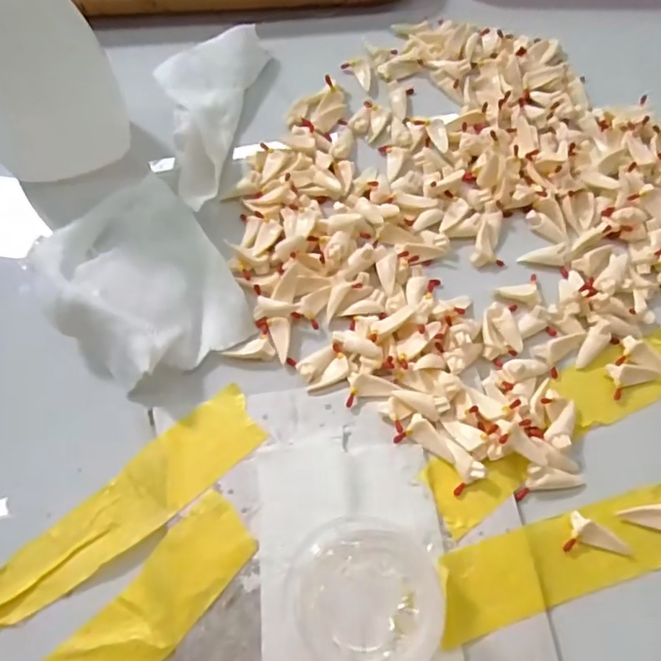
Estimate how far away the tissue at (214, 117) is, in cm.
19.9
